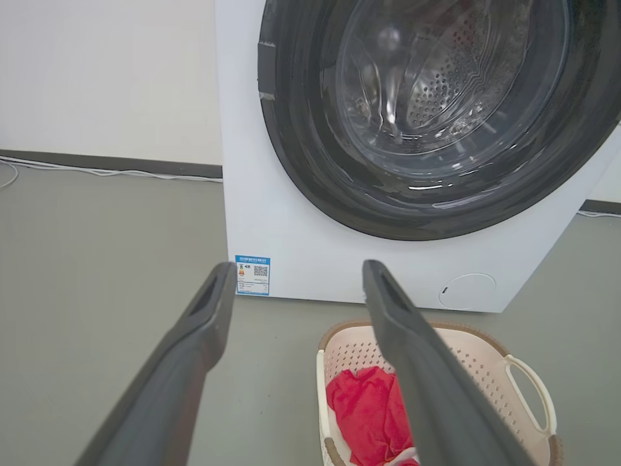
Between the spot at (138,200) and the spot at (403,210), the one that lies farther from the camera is the spot at (138,200).
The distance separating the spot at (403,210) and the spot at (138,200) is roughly seventy-nine centimetres.
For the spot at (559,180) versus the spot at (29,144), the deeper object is the spot at (29,144).
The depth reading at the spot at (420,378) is seven centimetres.
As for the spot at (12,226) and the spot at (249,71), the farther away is the spot at (12,226).
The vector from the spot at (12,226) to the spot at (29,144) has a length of thirty-six centimetres.
